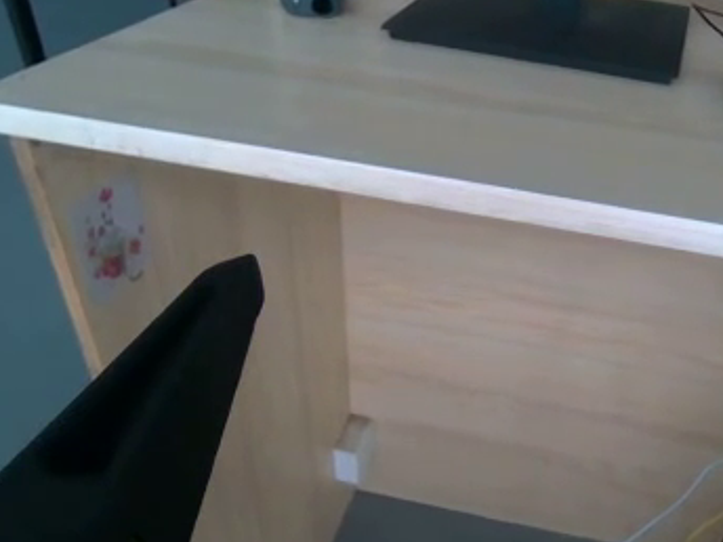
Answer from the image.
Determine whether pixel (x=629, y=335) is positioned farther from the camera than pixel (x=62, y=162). Yep
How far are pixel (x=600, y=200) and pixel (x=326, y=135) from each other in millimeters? 160
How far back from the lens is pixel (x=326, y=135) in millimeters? 405
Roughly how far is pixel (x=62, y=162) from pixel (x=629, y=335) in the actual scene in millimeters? 703
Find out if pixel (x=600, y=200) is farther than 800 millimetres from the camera Nope
